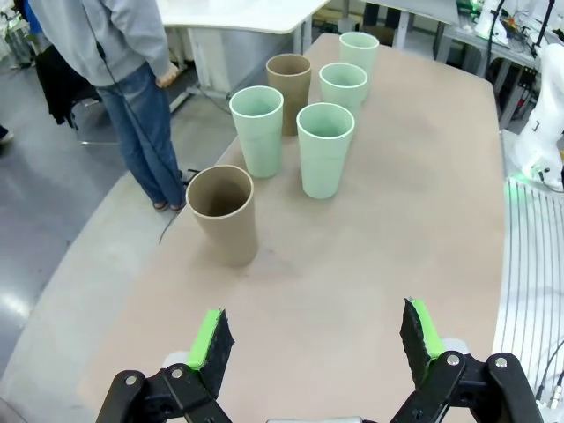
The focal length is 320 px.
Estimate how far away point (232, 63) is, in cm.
220.1
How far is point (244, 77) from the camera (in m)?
2.42
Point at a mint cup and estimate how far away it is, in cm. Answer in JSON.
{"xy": [344, 74], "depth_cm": 57.9}
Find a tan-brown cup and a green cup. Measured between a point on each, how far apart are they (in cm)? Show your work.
Tan-brown cup: at (288, 70), depth ~ 60.8 cm
Green cup: at (256, 106), depth ~ 54.3 cm
Offset in the image plane ~ 11.8 cm
Depth offset = 60.8 - 54.3 = 6.5 cm
Distance = sqrt(offset in the image plane**2 + depth offset**2) = sqrt(11.8**2 + 6.5**2) = 13.5 cm
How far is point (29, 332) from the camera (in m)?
1.32
